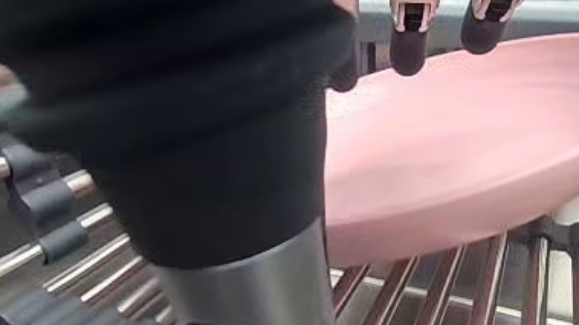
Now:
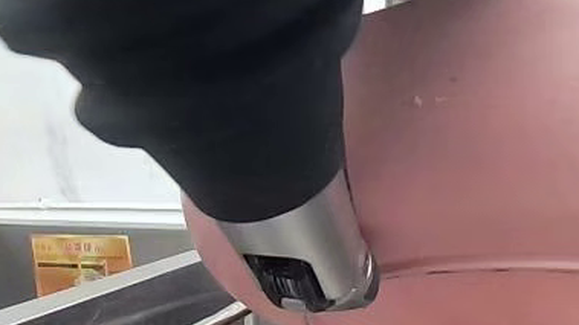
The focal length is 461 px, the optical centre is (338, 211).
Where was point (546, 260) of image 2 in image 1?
moved
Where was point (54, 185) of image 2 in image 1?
out of view
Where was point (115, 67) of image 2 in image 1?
on the gripper
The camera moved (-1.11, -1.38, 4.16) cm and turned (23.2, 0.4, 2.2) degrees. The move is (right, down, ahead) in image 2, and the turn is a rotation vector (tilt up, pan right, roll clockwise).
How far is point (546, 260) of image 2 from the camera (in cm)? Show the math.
Match in image 1: it moved, so can't triangulate
Depth ≈ 8.5 cm
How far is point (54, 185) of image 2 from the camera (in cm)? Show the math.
Match in image 1: out of view, so can't triangulate
Depth ≈ 53.1 cm
